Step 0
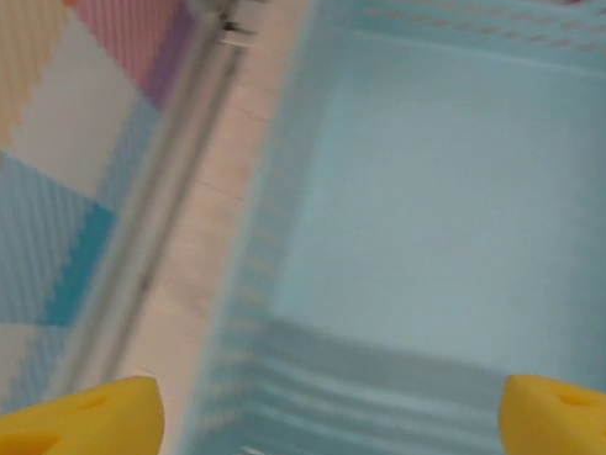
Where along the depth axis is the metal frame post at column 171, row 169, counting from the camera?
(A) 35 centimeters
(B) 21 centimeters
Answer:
(A) 35 centimeters
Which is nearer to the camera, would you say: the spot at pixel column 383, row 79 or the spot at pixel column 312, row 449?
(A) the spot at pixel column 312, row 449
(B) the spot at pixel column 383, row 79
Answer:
(A) the spot at pixel column 312, row 449
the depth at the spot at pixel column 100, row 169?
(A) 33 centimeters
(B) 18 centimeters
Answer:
(A) 33 centimeters
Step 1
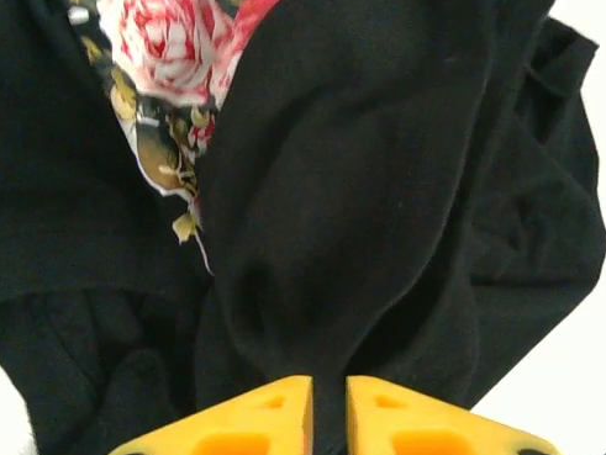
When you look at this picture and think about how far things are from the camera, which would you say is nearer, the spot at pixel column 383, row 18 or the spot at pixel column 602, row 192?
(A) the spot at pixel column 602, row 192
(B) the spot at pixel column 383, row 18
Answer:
(B) the spot at pixel column 383, row 18
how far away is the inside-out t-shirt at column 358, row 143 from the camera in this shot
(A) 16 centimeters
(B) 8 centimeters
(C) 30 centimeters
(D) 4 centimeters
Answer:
(A) 16 centimeters
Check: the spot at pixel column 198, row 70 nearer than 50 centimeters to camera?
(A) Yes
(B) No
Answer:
(A) Yes
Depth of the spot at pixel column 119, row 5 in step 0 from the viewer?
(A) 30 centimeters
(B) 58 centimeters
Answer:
(A) 30 centimeters
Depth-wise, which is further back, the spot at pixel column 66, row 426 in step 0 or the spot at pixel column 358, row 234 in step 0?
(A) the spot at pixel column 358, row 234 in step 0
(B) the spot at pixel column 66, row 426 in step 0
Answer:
(A) the spot at pixel column 358, row 234 in step 0
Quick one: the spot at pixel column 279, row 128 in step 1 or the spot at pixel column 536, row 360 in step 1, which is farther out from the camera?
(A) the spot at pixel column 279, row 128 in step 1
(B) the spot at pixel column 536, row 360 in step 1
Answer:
(B) the spot at pixel column 536, row 360 in step 1
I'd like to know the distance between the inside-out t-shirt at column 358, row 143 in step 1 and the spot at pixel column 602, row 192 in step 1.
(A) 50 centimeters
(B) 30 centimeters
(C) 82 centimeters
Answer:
(B) 30 centimeters
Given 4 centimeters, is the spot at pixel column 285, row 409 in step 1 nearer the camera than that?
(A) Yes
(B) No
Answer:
(B) No
